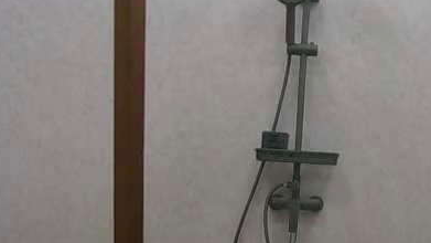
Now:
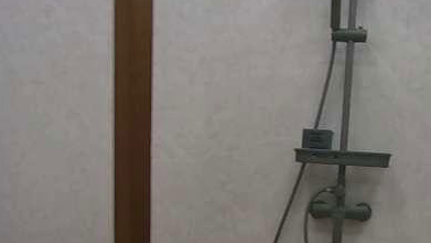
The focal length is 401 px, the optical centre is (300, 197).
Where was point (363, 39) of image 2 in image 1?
[314, 53]
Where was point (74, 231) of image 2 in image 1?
[48, 225]
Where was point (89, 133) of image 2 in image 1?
[63, 133]
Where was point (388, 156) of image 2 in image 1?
[337, 155]
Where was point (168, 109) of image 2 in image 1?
hidden
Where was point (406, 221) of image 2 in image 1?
[352, 212]
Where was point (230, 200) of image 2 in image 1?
[197, 195]
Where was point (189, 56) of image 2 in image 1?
[157, 64]
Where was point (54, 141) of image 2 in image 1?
[28, 141]
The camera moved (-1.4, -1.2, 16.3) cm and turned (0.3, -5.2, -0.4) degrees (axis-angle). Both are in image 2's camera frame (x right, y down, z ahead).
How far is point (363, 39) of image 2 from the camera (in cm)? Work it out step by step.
Match in image 1: (314, 53)
Lens distortion: small
Without the rotation = (314, 53) rotated by (-0.3, 5.2, 0.4) degrees = (352, 55)
Shift in y = 55 - 39 = 16 px
Pixels from centre = 55 - 197 = -142 px
Depth = (focal length * move down - pixels from centre * move ahead) / shift = (401 * (-1.2) - (-142) * 16.3) / 16 = (-481.2 - (-2314.6)) / 16 = 1833.4 / 16 = 114.6 cm
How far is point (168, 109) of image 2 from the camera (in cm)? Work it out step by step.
Match in image 1: hidden, so can't triangulate
Depth ≈ 126.6 cm
